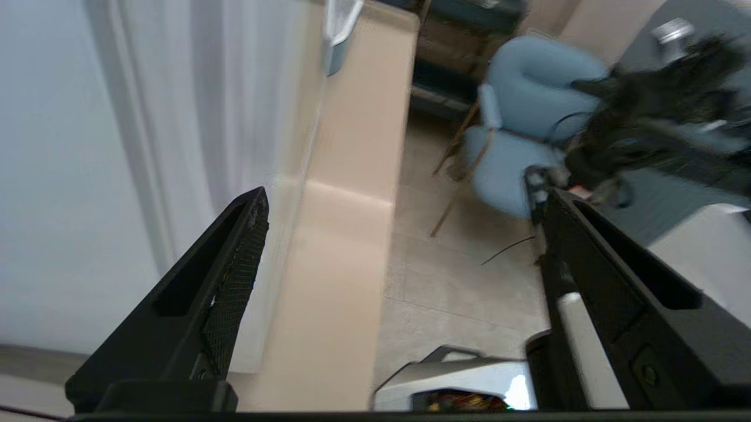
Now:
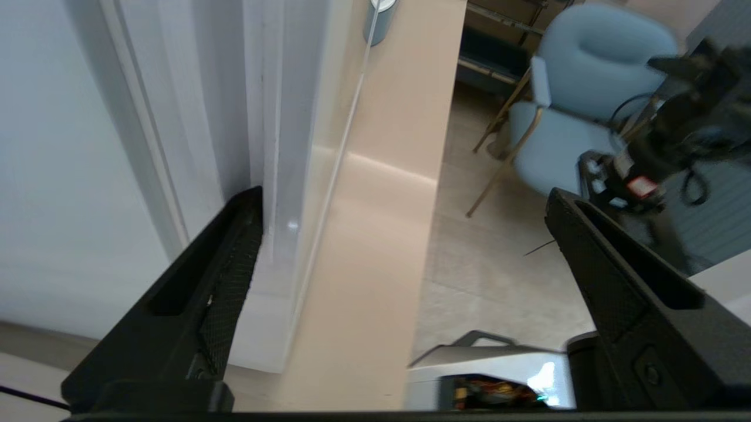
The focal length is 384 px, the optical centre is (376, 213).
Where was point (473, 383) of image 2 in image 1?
[445, 398]
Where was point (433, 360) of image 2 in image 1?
[404, 378]
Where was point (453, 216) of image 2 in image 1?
[418, 237]
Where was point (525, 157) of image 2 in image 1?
[481, 177]
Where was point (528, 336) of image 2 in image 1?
[496, 348]
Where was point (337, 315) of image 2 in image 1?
[303, 322]
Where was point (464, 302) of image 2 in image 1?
[433, 320]
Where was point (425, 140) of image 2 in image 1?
[380, 161]
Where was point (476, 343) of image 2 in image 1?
[446, 358]
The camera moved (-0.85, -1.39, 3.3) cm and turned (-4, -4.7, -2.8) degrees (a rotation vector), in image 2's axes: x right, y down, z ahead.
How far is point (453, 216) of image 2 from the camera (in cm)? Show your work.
Same point in image 1: (418, 237)
Lens distortion: small
With the camera's turn undone = (418, 237) rotated by (4, 4.7, 2.8) degrees = (450, 213)
Shift in x = 450 − 453 = -3 px, too small to triangulate
Depth by eye ≈ 175.4 cm
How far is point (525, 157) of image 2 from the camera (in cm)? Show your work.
Same point in image 1: (481, 177)
Lens distortion: small
With the camera's turn undone = (481, 177) rotated by (4, 4.7, 2.8) degrees = (519, 155)
Shift in x = 519 − 525 = -6 px, too small to triangulate
Depth by eye ≈ 133.4 cm
